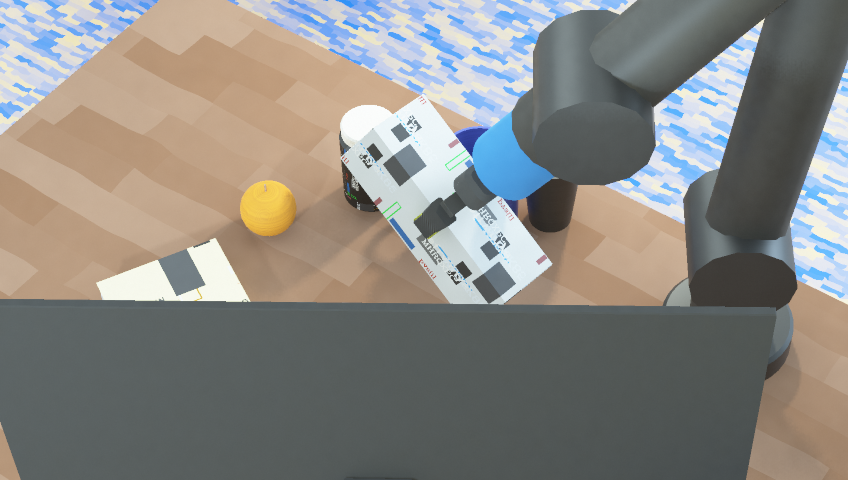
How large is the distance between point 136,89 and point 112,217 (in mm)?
204

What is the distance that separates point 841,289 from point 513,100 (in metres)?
0.716

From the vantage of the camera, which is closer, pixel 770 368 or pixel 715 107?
pixel 770 368

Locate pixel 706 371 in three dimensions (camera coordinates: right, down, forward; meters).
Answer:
(0.210, 0.098, 1.363)

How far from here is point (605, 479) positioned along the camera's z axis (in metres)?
1.478

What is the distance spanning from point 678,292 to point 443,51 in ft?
5.491

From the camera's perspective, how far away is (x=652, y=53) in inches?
59.87

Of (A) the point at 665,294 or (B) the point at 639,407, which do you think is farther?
(A) the point at 665,294

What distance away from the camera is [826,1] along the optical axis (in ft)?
4.955

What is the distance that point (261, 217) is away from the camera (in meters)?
1.991

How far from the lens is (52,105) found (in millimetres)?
2175

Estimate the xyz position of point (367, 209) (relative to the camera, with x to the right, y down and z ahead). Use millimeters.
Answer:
(-63, -34, 2040)

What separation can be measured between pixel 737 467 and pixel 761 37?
38.4 centimetres

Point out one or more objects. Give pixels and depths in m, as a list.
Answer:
- box (426, 173): 1.748 m

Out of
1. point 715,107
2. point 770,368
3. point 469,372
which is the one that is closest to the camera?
point 469,372

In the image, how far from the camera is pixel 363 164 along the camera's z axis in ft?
5.827

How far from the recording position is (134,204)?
2068 mm

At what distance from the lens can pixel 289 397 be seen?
55.45 inches
